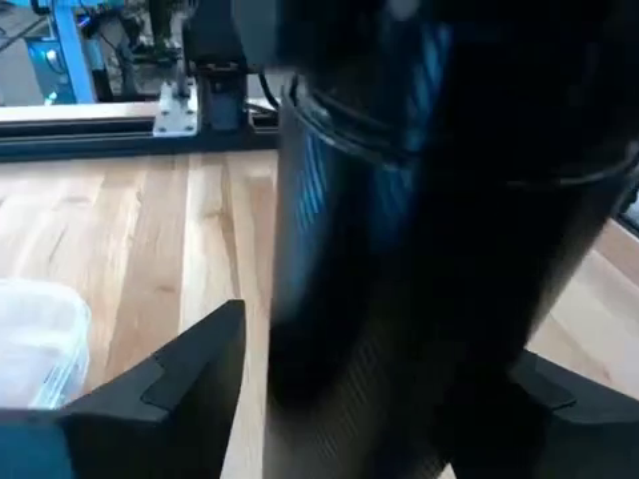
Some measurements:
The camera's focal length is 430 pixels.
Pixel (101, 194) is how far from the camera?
40.8 centimeters
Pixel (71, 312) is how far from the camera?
25.3 centimeters
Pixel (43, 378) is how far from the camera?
23.7 centimeters
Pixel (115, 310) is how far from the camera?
29.1 centimeters
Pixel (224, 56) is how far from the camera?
41.5 centimeters
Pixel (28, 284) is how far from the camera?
26.8 centimeters
